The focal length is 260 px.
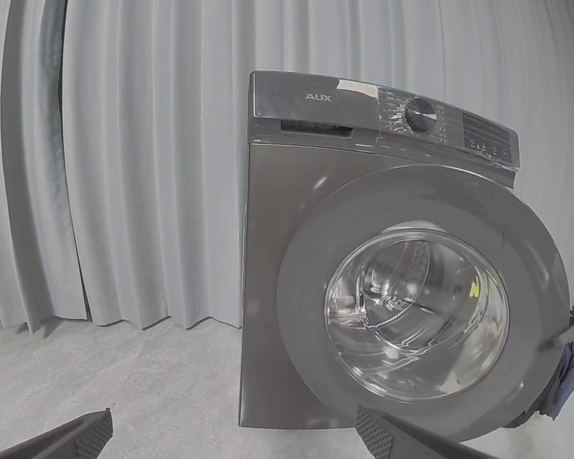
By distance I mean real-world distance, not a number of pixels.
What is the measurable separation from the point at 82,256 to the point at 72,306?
0.861 feet

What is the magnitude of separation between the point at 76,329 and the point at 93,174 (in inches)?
27.35

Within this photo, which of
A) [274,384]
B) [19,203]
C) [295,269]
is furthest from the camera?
[19,203]

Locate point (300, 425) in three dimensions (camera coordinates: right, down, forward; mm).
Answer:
(59, 519, 590)

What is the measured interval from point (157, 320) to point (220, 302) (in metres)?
0.309

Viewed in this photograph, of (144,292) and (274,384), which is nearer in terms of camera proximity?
(274,384)

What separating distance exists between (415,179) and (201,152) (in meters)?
0.745

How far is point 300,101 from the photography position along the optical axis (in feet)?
1.378

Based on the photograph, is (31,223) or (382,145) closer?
(382,145)

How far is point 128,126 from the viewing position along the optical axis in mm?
816

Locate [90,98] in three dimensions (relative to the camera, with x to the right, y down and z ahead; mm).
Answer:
(-694, -535, 779)

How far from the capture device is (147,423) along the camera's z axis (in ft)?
1.734

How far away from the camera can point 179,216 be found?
2.993 ft

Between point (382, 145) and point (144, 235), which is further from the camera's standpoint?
point (144, 235)

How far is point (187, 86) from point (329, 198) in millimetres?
750

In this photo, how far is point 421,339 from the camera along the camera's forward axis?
0.540 m

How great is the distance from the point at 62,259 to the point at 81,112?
59.8 centimetres

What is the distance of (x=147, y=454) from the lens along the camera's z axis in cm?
43.6

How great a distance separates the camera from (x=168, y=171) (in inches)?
35.11

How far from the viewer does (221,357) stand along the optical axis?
87.9cm

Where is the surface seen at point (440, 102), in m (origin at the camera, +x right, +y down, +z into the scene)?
(0.294, -0.245, 0.463)

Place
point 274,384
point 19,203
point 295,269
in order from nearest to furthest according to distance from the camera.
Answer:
point 295,269, point 274,384, point 19,203

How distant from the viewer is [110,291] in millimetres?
930
